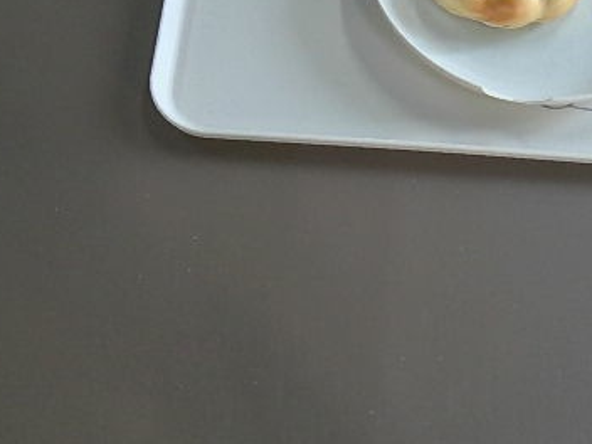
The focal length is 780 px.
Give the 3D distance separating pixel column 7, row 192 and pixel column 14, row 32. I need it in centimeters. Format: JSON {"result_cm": 10.0}
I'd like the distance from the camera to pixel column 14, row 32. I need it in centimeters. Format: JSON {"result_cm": 46.5}
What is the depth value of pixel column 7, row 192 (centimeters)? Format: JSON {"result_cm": 43.1}
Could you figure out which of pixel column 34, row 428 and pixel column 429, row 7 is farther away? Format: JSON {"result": "pixel column 429, row 7"}
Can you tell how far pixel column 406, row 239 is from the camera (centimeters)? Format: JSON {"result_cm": 40.9}
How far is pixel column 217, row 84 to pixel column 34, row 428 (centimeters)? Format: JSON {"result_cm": 20.3}
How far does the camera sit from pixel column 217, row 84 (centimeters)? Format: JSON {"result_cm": 44.4}
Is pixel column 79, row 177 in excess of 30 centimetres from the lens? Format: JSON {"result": true}
